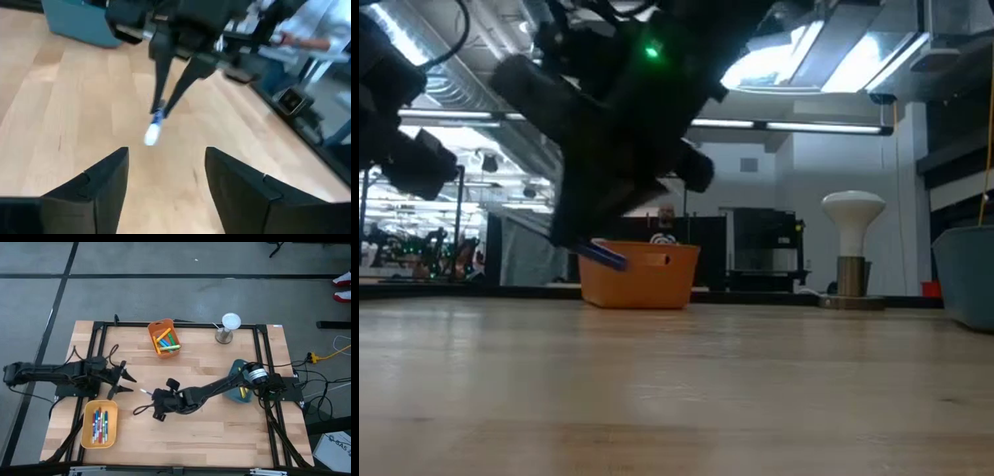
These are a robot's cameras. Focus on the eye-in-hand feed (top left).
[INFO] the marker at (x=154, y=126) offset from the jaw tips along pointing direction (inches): 4
